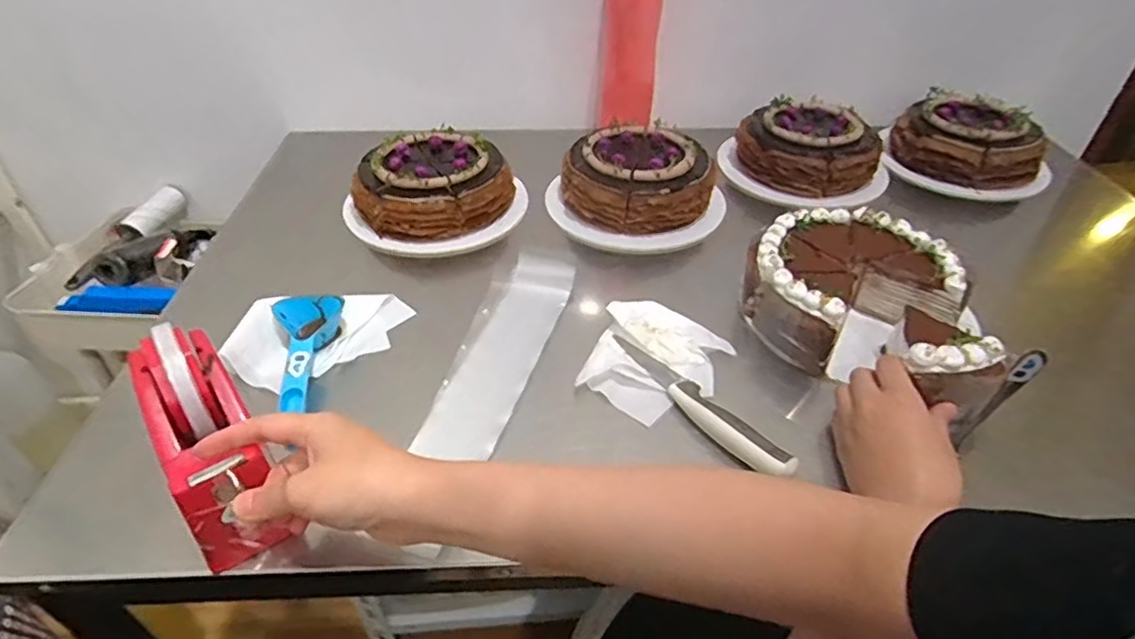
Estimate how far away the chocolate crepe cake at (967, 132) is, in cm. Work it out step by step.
Edge pixels: (894, 124), (1043, 162)
True size: about 20.2 cm
Apparent size = sqrt((1043 - 894)^2 + (162 - 124)^2) = 154 px
Focal length: about 620 px
Depth = focal length * true size / apparent size = 620 * 20.2 / 154 = 81.3 cm
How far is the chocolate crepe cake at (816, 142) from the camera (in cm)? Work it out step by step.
Edge pixels: (734, 135), (879, 159)
True size: about 19.0 cm
Apparent size = sqrt((879 - 734)^2 + (159 - 135)^2) = 147 px
Depth = focal length * true size / apparent size = 620 * 19.0 / 147 = 80.1 cm
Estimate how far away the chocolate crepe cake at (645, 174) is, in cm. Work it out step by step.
Edge pixels: (559, 178), (716, 178)
True size: about 18.5 cm
Apparent size = 716 - 559 = 157 px
Depth = focal length * true size / apparent size = 620 * 18.5 / 157 = 73.1 cm
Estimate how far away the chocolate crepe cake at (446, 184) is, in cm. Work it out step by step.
Edge pixels: (343, 202), (528, 201)
True size: about 21.3 cm
Apparent size = sqrt((528 - 343)^2 + (202 - 201)^2) = 185 px
Depth = focal length * true size / apparent size = 620 * 21.3 / 185 = 71.4 cm
